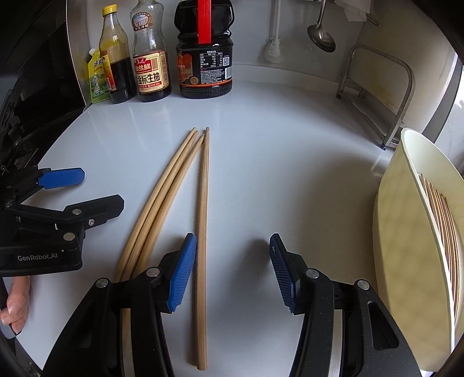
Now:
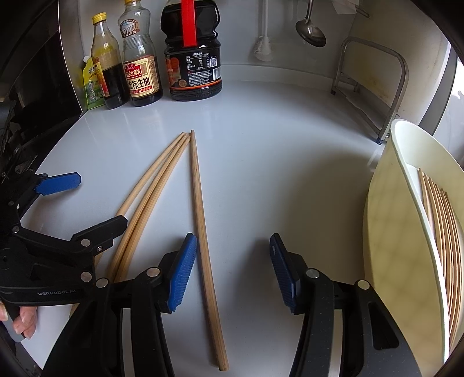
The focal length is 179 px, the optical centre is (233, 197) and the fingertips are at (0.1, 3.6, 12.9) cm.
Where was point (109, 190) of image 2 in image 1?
[113, 187]
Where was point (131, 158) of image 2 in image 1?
[139, 154]
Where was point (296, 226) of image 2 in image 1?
[308, 227]
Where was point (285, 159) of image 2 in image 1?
[296, 160]
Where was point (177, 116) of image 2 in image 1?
[186, 113]
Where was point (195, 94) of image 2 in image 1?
[205, 92]
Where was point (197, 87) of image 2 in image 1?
[208, 85]
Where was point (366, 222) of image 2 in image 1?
[376, 224]
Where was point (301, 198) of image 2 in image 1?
[312, 200]
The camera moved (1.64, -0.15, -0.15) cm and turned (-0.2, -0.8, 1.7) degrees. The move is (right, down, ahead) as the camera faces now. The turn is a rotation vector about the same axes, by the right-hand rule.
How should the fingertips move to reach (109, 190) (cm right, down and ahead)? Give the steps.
In image 1: (113, 187)
Lens distortion: too large to triangulate
Estimated depth ~ 16.0 cm
Right of the camera ~ -13.5 cm
Down from the camera ~ -0.8 cm
Offset = (right, down, depth) - fingertips = (-13.5, -0.8, 16.0) - (0.1, 3.6, 12.9) = (-13.6, -4.4, 3.1) cm
Between the fingers? no
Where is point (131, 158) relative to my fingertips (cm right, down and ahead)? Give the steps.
In image 1: (139, 154)
Lens distortion: too large to triangulate
Estimated depth ~ 18.9 cm
Right of the camera ~ -12.5 cm
Down from the camera ~ -4.8 cm
Offset = (right, down, depth) - fingertips = (-12.5, -4.8, 18.9) - (0.1, 3.6, 12.9) = (-12.6, -8.4, 6.0) cm
Between the fingers? no
